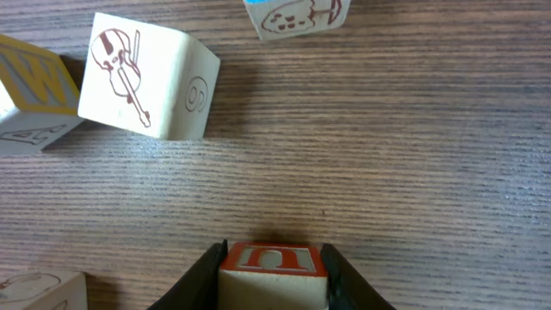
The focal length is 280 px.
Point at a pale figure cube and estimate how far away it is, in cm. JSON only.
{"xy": [151, 67], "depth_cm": 7.6}
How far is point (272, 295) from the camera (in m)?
0.07
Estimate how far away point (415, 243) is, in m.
0.10
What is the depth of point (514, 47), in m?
0.09
